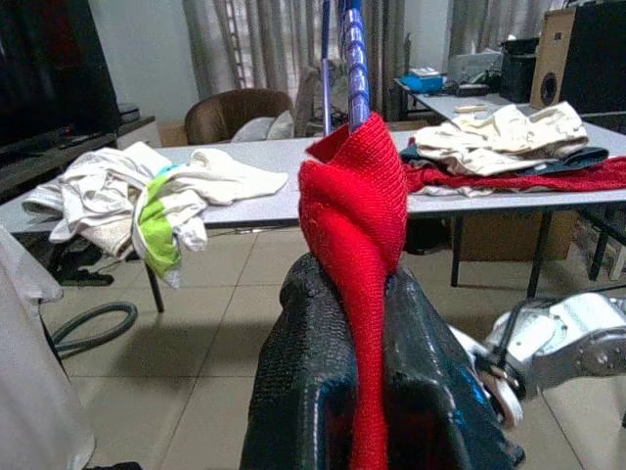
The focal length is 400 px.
What's the z-distance of the surface at (150, 168) from the camera (millimeters)? 928 mm.
How much distance separates the camera from the desk at (254, 201) (millimeters)? 911 mm.
Depth of the surface at (383, 211) from the viewer (millimeters)? 75 mm.
Which of the surface at (368, 176) or the surface at (517, 202) is the shorter distance from the camera? The surface at (368, 176).
How much distance separates the camera from the surface at (98, 195) (millimeters)? 854 mm.
How far are the desk at (254, 201) and the surface at (517, 202) from each other (millimeters)? 562 mm.
